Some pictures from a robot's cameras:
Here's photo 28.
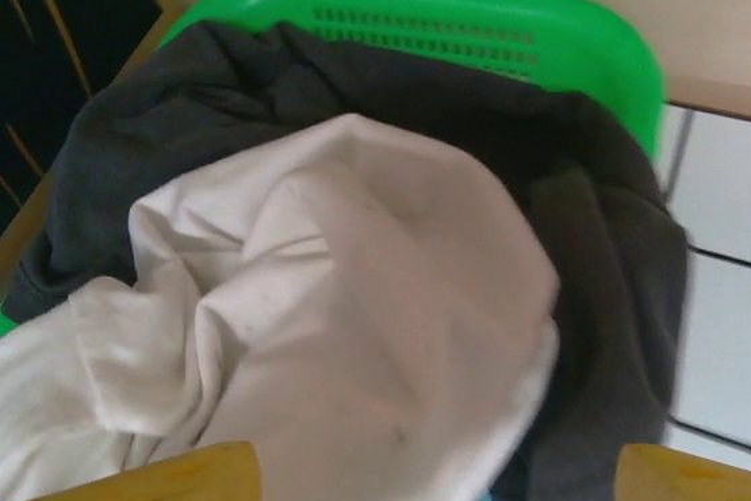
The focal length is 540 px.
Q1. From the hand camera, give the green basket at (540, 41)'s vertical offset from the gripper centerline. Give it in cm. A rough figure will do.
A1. About 6 centimeters up.

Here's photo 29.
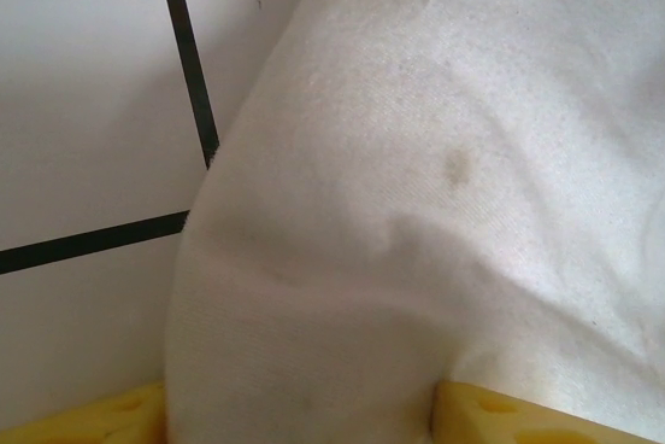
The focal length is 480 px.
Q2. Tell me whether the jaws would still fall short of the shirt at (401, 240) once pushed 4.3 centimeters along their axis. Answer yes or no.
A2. no

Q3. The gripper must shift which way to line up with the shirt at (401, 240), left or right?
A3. I'd say right.

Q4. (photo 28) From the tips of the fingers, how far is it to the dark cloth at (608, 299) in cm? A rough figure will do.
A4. The gap is 9 centimeters.

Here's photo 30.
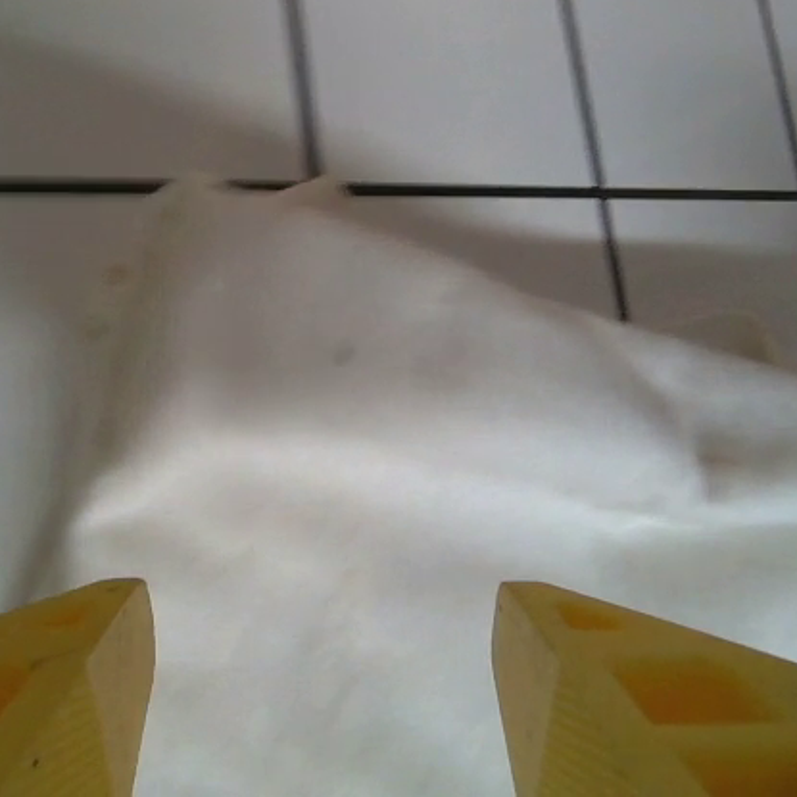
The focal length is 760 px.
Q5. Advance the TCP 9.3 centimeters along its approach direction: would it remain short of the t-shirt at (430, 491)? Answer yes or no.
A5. no

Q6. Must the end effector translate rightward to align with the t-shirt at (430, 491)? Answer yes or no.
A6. yes

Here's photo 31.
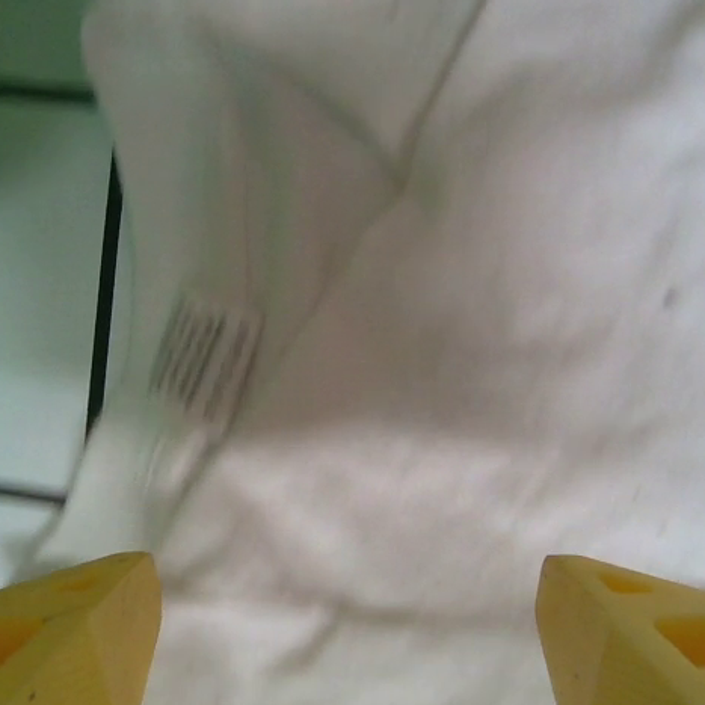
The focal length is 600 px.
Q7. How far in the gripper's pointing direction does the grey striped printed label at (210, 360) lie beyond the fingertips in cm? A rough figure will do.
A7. Still 6 centimeters.

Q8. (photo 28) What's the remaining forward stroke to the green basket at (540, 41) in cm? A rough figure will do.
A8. Estimated 23 centimeters.

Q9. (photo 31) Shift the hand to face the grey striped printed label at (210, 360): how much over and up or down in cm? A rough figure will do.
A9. Correction is 3 centimeters left and 1 centimeter up.

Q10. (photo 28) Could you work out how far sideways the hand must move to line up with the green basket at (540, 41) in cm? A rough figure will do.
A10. It comes to 5 centimeters right.

